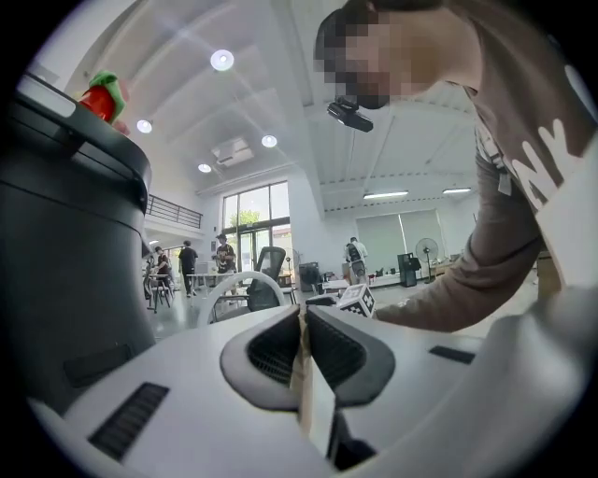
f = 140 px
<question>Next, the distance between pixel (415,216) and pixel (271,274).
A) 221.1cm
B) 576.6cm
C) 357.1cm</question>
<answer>B) 576.6cm</answer>
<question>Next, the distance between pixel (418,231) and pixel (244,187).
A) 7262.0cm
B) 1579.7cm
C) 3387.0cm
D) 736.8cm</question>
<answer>D) 736.8cm</answer>
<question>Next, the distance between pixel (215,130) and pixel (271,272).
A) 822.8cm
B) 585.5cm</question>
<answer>B) 585.5cm</answer>
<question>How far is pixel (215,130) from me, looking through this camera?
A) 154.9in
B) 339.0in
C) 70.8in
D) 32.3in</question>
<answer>A) 154.9in</answer>
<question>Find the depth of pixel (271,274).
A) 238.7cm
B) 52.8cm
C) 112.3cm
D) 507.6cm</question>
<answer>C) 112.3cm</answer>
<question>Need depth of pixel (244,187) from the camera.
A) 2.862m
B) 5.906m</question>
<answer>B) 5.906m</answer>
